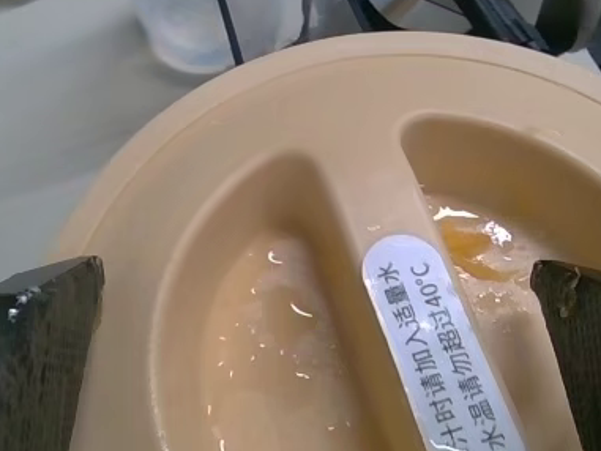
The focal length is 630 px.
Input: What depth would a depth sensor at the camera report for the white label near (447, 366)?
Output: 9.2 cm.
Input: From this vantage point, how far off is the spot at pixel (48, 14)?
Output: 39.8 cm.
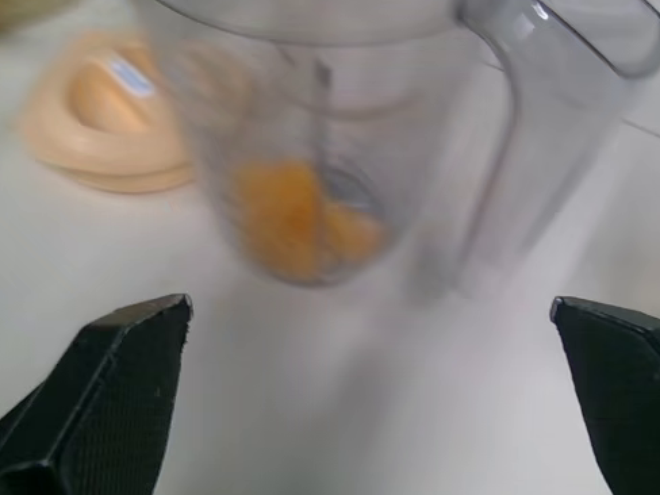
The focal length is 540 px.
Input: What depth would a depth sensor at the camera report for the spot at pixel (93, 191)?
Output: 29.7 cm.
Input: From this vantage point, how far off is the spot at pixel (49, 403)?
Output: 6.0 cm.
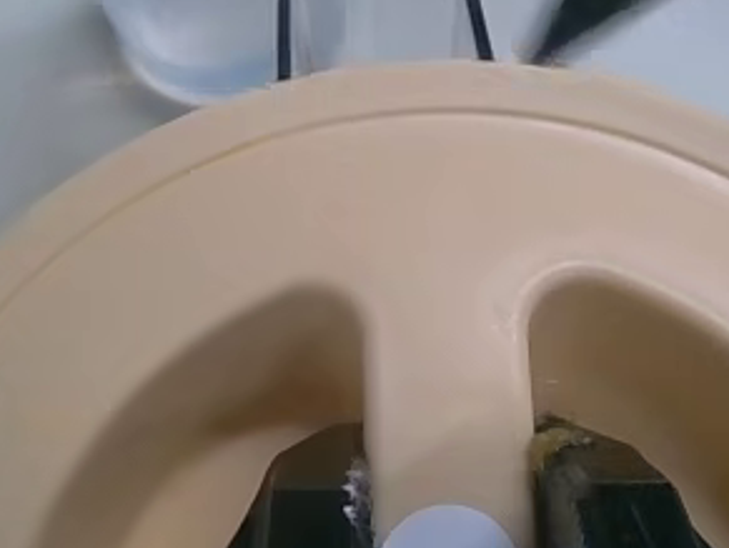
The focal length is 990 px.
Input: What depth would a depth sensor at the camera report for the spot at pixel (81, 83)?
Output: 36.9 cm.
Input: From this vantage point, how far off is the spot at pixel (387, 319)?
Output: 9.6 cm.
